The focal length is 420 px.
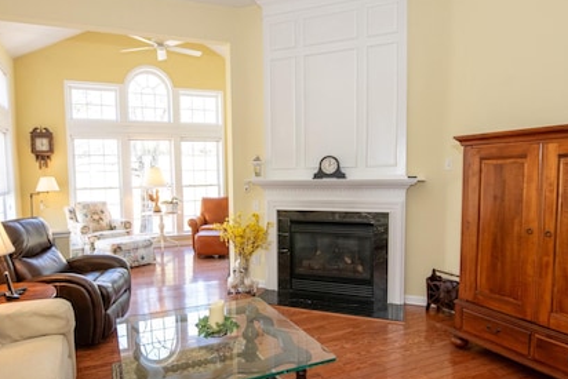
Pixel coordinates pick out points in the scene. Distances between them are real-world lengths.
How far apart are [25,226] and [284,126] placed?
2656 millimetres

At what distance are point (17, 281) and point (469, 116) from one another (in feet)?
13.3

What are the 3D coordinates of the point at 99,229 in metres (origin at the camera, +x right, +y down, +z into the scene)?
(-2.92, 0.64, 6.51)

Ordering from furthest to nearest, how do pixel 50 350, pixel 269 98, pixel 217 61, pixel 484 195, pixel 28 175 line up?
pixel 217 61 → pixel 28 175 → pixel 269 98 → pixel 484 195 → pixel 50 350

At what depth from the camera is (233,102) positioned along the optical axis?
4750 mm

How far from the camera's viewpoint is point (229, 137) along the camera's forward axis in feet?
15.8

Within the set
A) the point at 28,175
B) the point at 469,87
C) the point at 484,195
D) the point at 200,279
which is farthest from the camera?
the point at 28,175

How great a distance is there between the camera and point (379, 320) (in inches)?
150

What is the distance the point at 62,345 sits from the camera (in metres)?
2.24

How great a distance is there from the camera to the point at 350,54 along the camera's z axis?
4.27 m

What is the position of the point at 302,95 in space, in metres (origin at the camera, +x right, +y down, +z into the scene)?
(0.18, -0.96, 4.46)

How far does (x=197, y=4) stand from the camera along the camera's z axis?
458 cm

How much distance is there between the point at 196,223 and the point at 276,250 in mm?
2917

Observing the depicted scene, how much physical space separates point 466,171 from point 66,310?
2881 mm

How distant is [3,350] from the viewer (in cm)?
210

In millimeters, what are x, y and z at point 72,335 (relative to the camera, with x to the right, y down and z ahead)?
(-1300, 897, 2474)

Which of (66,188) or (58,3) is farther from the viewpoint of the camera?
(66,188)

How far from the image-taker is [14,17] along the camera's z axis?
385cm

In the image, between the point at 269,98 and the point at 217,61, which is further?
the point at 217,61

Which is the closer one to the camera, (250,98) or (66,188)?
(250,98)

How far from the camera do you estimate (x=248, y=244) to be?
14.6 ft

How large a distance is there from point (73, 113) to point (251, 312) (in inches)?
235

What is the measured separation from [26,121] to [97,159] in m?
1.21
